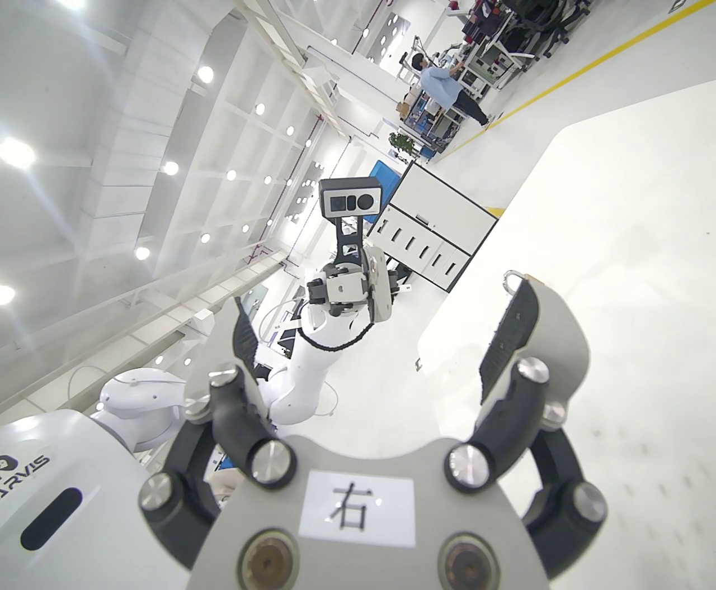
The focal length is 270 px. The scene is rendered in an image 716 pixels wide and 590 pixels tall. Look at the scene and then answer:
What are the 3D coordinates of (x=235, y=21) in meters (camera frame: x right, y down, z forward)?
(-1.666, -3.360, 3.200)

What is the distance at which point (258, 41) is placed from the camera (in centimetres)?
368.4

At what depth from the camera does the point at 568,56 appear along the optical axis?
2.574 meters

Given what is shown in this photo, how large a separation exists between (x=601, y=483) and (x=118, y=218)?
4537 millimetres

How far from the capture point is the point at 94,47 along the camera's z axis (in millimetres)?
2064

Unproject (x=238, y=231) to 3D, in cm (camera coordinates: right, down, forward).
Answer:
(-266.8, -108.7, 564.3)

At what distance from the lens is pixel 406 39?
5.346 meters

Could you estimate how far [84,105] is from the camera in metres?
2.261

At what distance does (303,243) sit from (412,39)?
4823mm

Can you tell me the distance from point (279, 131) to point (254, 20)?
2.091m

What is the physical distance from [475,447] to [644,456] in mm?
238

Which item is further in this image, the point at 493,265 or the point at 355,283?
the point at 493,265

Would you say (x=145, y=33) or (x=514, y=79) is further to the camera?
(x=514, y=79)

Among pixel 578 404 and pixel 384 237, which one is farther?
pixel 384 237

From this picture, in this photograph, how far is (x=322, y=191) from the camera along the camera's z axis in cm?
26.9

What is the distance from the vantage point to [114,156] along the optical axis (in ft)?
9.072

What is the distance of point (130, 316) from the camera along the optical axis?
13.347 feet

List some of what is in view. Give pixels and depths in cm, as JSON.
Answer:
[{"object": "white cabinet", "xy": [430, 234], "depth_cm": 252.6}]
